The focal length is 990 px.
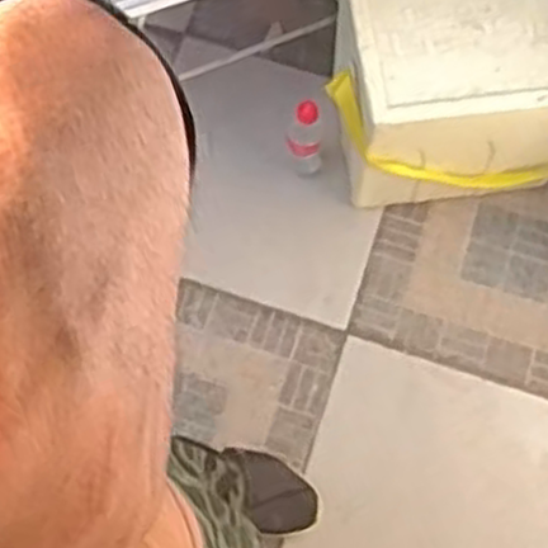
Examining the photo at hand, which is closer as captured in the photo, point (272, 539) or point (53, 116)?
point (53, 116)

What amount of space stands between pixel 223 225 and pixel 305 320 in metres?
0.211

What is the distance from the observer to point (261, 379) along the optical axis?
1564 mm

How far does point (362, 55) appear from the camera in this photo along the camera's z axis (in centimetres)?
132.4

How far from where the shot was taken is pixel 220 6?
178.2cm

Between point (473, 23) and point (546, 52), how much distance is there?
10.2 centimetres

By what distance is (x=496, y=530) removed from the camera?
1.482m

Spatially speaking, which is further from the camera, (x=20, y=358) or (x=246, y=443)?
(x=246, y=443)

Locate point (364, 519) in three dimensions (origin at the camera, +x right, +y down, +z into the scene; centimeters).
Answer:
(13.2, 36.1, 150.3)

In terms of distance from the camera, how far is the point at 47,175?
5.63 inches

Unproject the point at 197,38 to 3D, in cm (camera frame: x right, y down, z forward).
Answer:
(-13.8, -42.3, 176.0)

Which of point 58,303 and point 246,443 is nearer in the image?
point 58,303

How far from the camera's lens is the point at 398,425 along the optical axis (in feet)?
5.069

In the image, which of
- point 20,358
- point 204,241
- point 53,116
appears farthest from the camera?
point 204,241

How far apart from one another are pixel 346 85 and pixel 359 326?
0.412m

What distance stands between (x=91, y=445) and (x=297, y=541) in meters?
1.391

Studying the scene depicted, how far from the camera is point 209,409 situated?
1.539 meters

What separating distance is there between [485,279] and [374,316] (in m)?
0.187

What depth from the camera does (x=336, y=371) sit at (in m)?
1.561

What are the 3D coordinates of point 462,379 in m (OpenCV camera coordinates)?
(0.289, 0.162, 1.568)

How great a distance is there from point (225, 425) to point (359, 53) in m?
0.598

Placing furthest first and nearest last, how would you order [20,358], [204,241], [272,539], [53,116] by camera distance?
[204,241] → [272,539] → [53,116] → [20,358]

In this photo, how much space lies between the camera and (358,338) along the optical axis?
157.9cm
